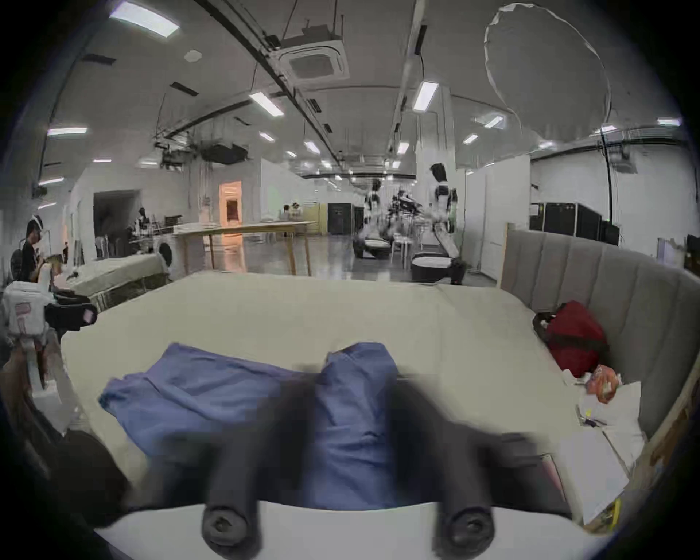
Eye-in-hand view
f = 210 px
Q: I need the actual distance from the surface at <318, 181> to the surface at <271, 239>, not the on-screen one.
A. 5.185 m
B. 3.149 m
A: B.
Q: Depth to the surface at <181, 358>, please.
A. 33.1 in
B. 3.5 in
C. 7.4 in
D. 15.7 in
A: D.
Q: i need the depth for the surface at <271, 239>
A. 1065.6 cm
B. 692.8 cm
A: B.
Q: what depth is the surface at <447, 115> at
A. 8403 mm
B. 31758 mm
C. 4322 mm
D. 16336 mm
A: C.
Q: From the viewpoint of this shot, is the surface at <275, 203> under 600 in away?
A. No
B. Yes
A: B.
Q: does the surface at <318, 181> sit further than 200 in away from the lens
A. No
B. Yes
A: B.
